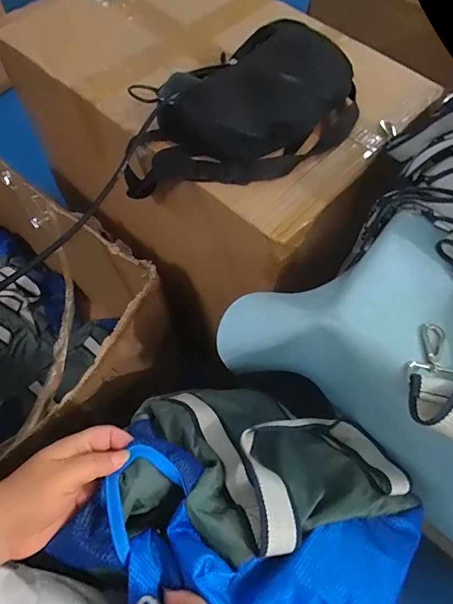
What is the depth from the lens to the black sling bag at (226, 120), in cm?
49.6
